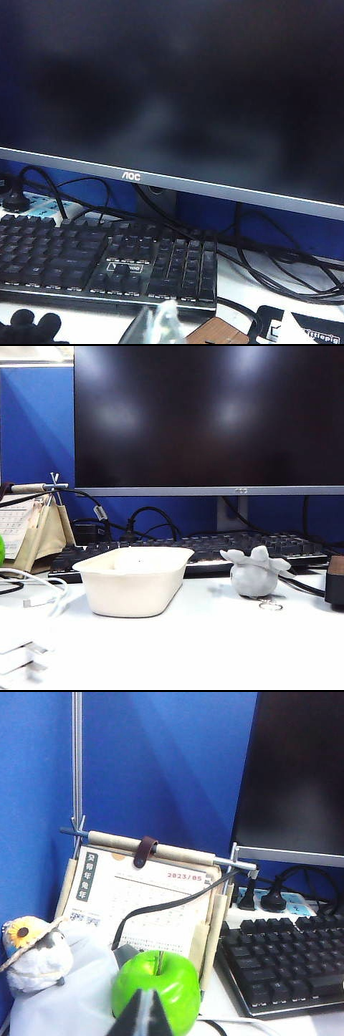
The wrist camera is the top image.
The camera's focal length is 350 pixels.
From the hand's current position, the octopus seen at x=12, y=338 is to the left.
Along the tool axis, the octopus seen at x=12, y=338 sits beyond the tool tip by 4.4 inches.
